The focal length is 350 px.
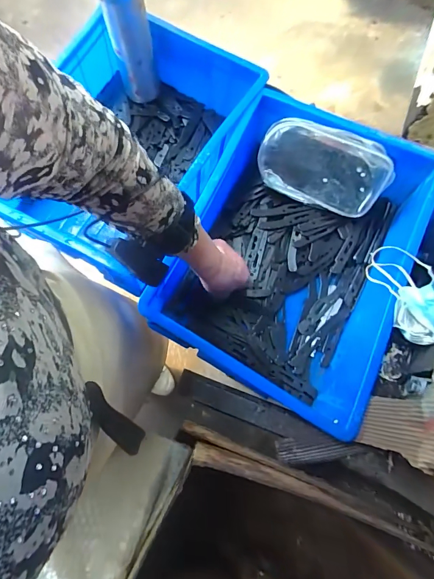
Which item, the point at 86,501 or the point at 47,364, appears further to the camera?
the point at 86,501

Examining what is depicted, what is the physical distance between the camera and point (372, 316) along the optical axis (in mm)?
568

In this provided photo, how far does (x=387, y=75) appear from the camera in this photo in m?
1.46

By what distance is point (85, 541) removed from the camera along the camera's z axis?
0.46m

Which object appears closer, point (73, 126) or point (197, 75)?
point (73, 126)

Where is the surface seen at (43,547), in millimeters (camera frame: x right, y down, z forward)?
(-74, 109, 149)

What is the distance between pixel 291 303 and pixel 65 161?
44.5cm

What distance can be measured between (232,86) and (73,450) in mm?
621

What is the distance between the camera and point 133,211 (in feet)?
1.07

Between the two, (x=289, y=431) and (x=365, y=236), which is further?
(x=365, y=236)

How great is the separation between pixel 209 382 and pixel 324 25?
68.53 inches

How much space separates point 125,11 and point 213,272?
40.3cm

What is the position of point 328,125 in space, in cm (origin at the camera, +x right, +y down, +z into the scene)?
(16.9, -25.2, 53.6)

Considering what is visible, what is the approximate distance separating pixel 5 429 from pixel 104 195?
0.22 m

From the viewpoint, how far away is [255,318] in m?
0.57

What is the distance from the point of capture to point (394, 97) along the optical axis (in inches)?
57.77

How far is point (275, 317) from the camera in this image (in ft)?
1.89

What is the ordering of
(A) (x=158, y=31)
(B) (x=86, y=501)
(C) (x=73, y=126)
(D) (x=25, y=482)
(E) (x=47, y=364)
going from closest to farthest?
1. (D) (x=25, y=482)
2. (E) (x=47, y=364)
3. (C) (x=73, y=126)
4. (B) (x=86, y=501)
5. (A) (x=158, y=31)

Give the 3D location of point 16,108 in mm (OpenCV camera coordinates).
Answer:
(-99, -89, 162)

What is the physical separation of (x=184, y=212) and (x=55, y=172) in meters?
0.17

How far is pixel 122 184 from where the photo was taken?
29.7 cm

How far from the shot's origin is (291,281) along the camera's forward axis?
0.59 metres

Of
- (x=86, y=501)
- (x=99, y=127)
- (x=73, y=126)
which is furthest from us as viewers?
(x=86, y=501)
